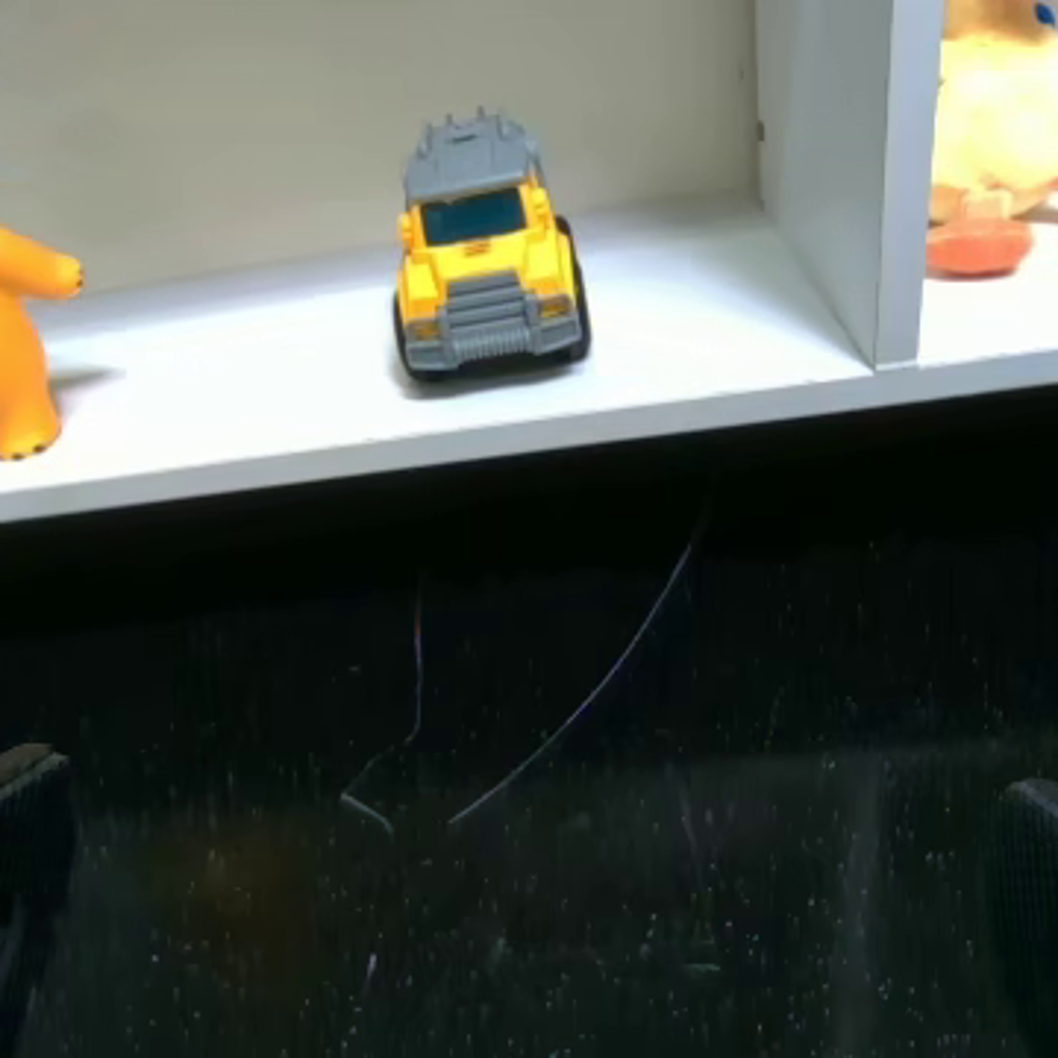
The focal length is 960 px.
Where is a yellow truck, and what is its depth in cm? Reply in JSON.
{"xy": [489, 251], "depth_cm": 30.6}
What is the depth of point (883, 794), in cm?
26.8
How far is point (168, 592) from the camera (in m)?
0.419
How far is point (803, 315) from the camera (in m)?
0.319
